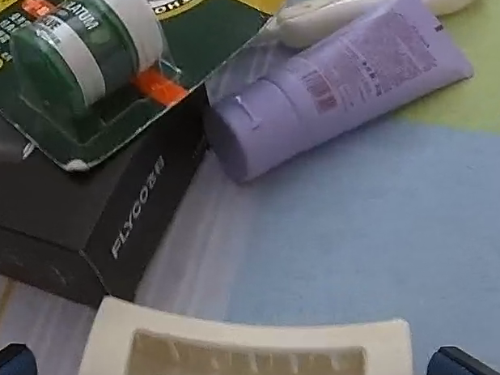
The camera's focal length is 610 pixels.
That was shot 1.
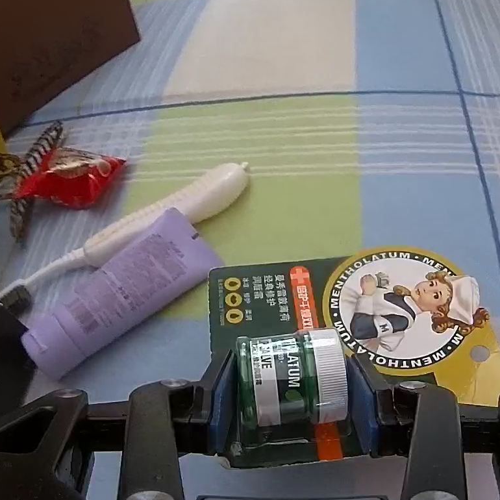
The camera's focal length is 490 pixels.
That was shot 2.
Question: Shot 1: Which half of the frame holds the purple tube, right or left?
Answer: right

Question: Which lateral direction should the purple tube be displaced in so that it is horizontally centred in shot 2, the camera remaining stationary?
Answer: right

